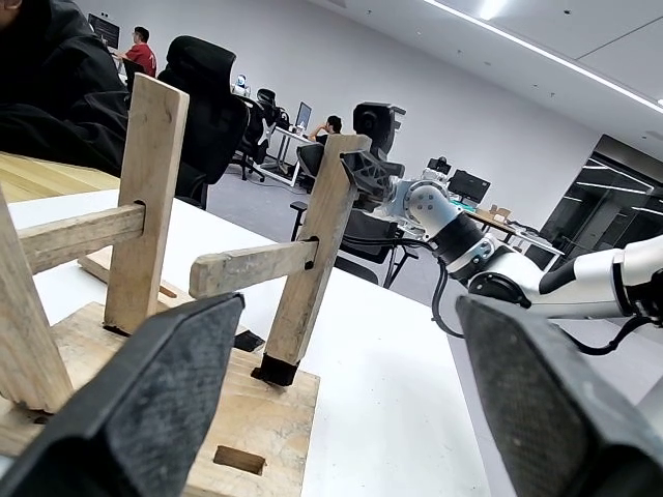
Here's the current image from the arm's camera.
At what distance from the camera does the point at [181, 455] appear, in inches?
Close to 2.6 inches.
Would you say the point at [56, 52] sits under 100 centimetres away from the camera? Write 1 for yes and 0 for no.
1
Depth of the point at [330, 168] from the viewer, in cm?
It's roughly 25.8 centimetres from the lens.
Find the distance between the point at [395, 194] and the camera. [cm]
About 37.5 centimetres.
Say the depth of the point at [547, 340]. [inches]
Looks like 2.5 inches.
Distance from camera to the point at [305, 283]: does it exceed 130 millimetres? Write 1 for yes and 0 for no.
1
